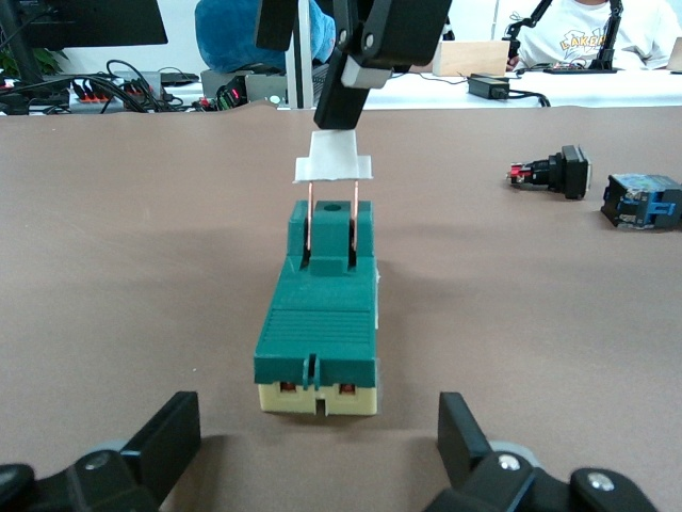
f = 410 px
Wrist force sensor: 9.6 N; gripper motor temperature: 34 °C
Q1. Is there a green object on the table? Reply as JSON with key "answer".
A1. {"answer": "yes"}

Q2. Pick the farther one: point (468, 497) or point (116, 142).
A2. point (116, 142)

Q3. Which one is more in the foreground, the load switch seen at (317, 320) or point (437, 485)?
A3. point (437, 485)

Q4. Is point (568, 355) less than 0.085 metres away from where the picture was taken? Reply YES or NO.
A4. NO

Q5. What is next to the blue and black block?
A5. A small black device with red at one end

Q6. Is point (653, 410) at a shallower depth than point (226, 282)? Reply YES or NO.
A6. YES

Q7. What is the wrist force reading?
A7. The wrist force sensor reads 9.6 N.

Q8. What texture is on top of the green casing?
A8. Parallel raised ridges

